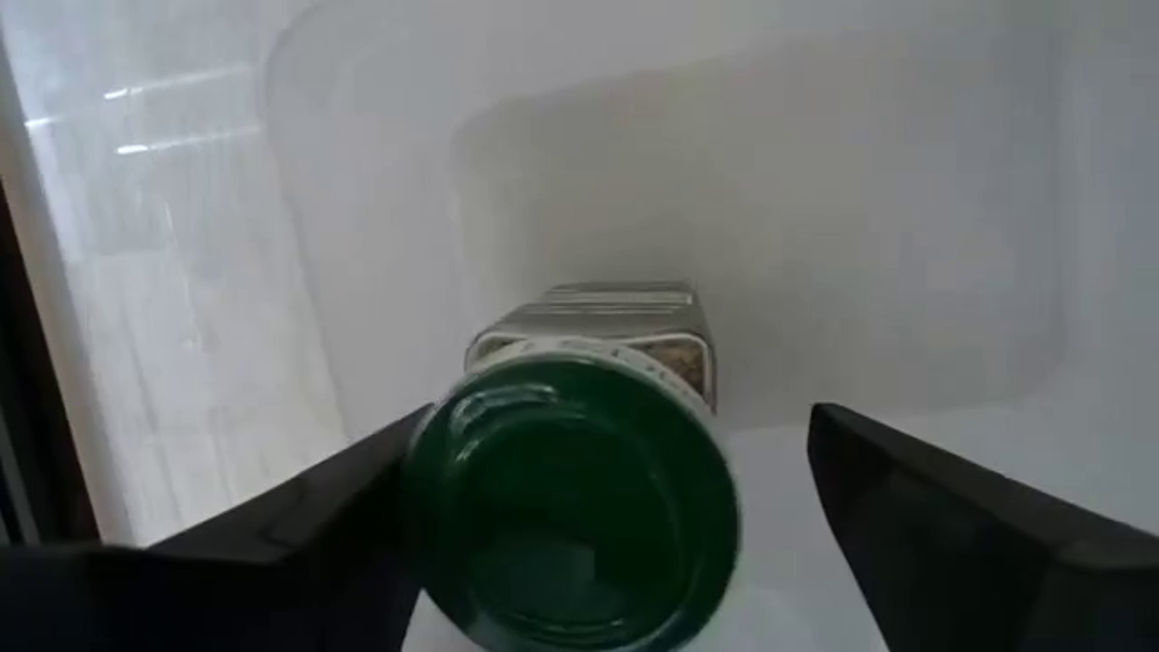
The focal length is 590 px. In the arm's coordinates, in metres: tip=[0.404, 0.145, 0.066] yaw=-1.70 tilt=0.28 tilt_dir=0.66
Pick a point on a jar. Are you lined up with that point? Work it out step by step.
Jar: at (578, 475)
Spot straight below the gripper: (637, 433)
Gap right in the image ≈ -0.003 m
Gap up in the image ≈ 0.008 m (as if seen from straight overhead; perspective puts the point's pixel below the landing spot)
Image right, in the arm's axes = (cos(yaw), sin(yaw)) = (cos(-1.70), sin(-1.70)) = (-0.129, -0.992)
Image up, in the arm's axes = (-sin(yaw), cos(yaw)) = (0.992, -0.129)
Move = gap right × image right + gap up × image up = -0.003 × (-0.129, -0.992) + 0.008 × (0.992, -0.129) = (0.008, 0.002) m
Goal = tip + move = (0.404, 0.145) + (0.008, 0.002) = (0.412, 0.147) m
Distance to move = √(0.008² + 0.002²) = 0.008 m
Lined up (within 0.02 m)? 0.008 < 0.02, so yes
